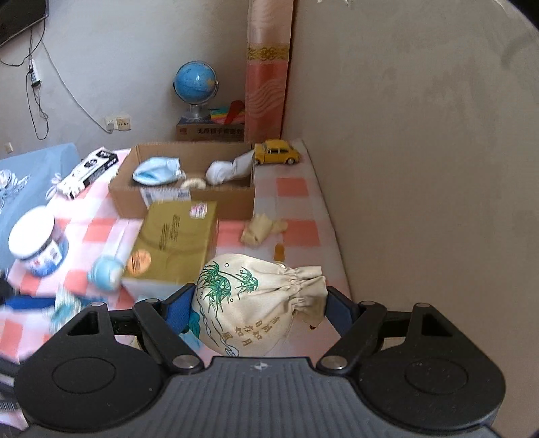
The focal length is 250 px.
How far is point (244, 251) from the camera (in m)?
0.351
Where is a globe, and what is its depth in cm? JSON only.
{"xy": [195, 81], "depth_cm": 93.3}
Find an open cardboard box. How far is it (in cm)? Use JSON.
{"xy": [236, 202], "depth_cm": 36.0}
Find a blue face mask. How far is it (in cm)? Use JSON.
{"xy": [157, 172], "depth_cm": 40.0}
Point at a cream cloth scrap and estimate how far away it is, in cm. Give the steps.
Position in the image: (261, 229)
Endpoints: (255, 215), (267, 238)
Apparent span = sqrt((267 - 255)**2 + (238 - 215)**2) = 26 px
Real span ~ 3.6 cm
Depth = focal length * real span / apparent span = 250 * 3.6 / 26 = 34.6 cm
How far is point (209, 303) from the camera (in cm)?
11.5
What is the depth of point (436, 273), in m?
0.160
